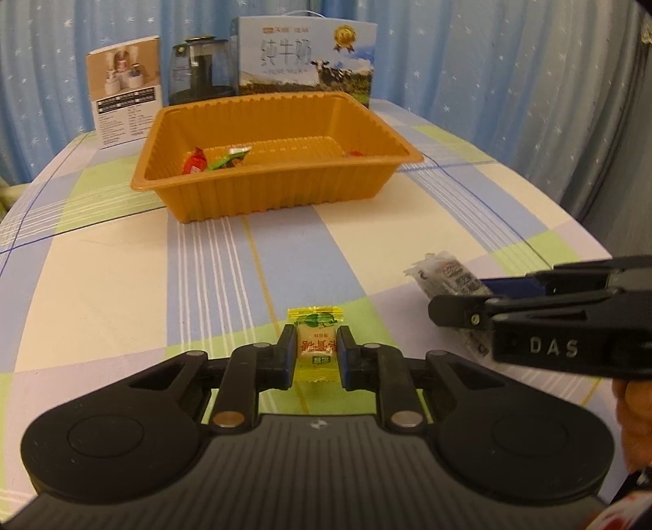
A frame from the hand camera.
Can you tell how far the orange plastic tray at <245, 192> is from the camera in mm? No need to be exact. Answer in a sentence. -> From the viewpoint of this photo, the orange plastic tray at <245, 192> is 265 mm away.
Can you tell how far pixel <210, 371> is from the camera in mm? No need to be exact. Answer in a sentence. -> From the viewpoint of this photo, pixel <210, 371> is 88 mm away.
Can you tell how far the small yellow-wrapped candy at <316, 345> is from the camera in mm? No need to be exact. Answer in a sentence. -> From the viewpoint of this photo, the small yellow-wrapped candy at <316, 345> is 148 mm away.
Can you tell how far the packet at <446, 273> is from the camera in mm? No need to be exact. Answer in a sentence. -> From the viewpoint of this photo, the packet at <446, 273> is 182 mm away.
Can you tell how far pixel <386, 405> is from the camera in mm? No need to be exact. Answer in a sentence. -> From the viewpoint of this photo, pixel <386, 405> is 65 mm away.
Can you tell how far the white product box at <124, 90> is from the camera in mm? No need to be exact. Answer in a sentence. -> From the viewpoint of this photo, the white product box at <124, 90> is 386 mm away.
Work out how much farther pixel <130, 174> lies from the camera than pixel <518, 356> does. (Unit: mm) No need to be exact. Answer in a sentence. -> The camera's distance to pixel <130, 174> is greater than its distance to pixel <518, 356> by 246 mm.
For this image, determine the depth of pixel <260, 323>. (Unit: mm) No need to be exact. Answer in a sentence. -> Pixel <260, 323> is at a depth of 204 mm.
